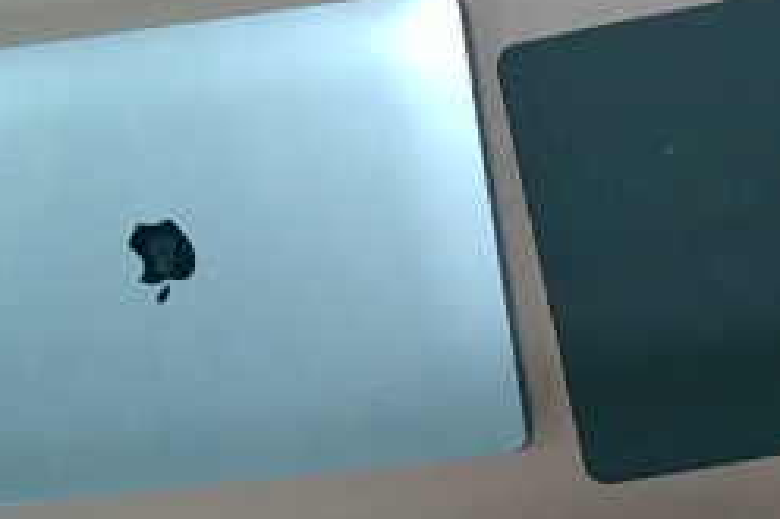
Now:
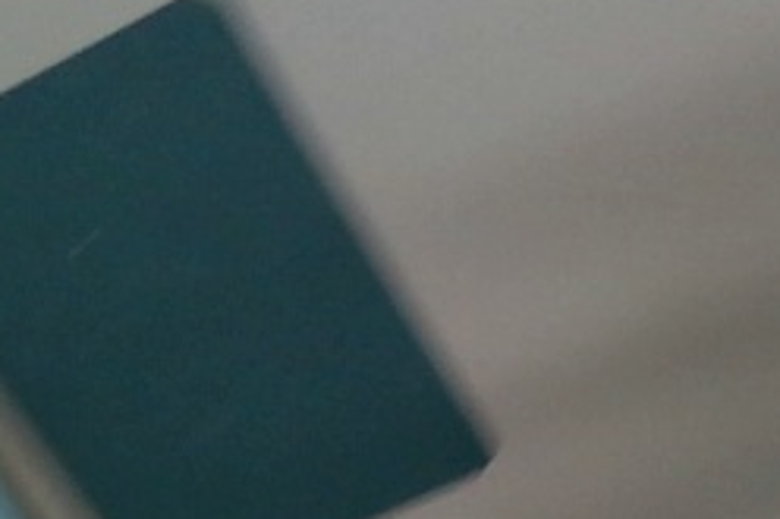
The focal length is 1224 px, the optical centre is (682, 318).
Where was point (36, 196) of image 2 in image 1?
[638, 104]
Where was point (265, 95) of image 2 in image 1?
out of view
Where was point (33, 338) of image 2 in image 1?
[585, 218]
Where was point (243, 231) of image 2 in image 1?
out of view
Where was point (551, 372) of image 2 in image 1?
out of view
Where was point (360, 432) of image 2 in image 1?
out of view
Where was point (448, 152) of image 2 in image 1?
out of view
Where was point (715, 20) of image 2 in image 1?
out of view
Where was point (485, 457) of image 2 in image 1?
out of view
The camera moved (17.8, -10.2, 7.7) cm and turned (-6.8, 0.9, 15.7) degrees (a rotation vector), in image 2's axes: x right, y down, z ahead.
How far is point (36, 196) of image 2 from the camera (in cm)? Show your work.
Match in image 1: (638, 104)
Lens distortion: small
With the camera's turn undone = (638, 104) rotated by (6.8, -0.9, -15.7) degrees = (539, -25)
Parallax in x = 539 - 36 = 503 px
Pixels from centre = 539 - 682 = -143 px
Depth = (focal length * move right - pixels from centre * move ahead) / parallax = (1224 * 17.8 - (-143) * 7.7) / 503 = (21787.2 - (-1101.1)) / 503 = 22888.3 / 503 = 45.5 cm
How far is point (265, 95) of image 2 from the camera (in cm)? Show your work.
Match in image 1: out of view, so can't triangulate
Depth ~ 43.9 cm
